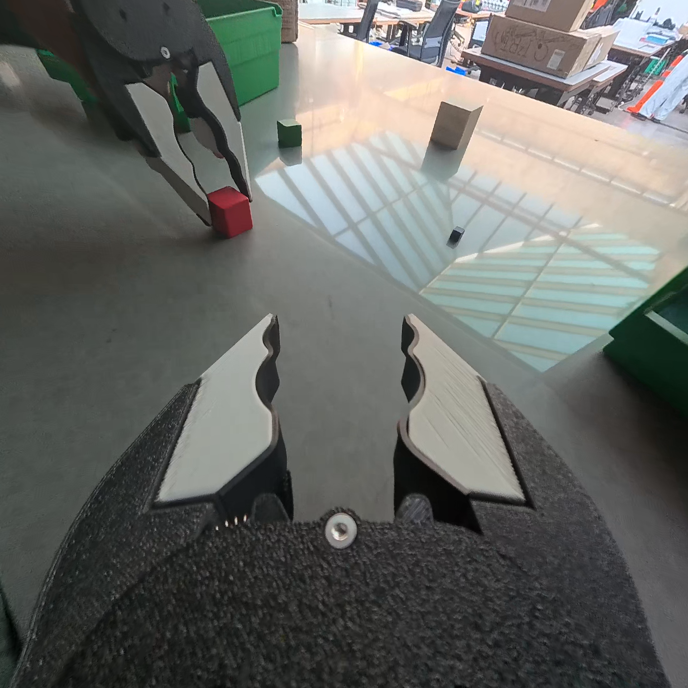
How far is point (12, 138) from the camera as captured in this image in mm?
343

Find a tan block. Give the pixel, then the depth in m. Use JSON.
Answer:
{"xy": [454, 124], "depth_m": 0.445}

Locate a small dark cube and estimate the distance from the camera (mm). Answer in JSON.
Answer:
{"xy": [456, 235], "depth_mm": 311}

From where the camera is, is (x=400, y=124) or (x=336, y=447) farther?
(x=400, y=124)

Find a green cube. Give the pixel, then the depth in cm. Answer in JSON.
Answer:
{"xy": [288, 132], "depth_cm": 39.3}

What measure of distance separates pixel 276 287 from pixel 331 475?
15.7cm

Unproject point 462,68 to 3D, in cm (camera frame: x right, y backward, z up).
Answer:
(192.3, -470.0, 447.8)

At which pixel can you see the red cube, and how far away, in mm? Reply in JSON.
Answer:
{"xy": [230, 217], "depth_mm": 265}

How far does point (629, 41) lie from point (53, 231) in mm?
6488

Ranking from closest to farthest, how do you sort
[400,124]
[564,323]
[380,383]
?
[380,383] → [564,323] → [400,124]

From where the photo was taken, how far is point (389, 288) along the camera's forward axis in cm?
26.2

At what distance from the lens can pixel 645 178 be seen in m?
0.47

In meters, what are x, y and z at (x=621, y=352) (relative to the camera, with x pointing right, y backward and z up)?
(0.218, -0.227, -0.007)

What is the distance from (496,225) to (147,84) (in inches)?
13.80

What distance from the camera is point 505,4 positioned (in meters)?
4.50

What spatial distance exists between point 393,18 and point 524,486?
15.274 feet

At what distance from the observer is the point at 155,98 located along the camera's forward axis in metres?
0.20

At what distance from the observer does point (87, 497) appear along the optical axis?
14.8 centimetres

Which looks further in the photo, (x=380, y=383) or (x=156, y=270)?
(x=156, y=270)

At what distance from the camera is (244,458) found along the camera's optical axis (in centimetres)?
6.8

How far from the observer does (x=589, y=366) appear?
0.23 metres
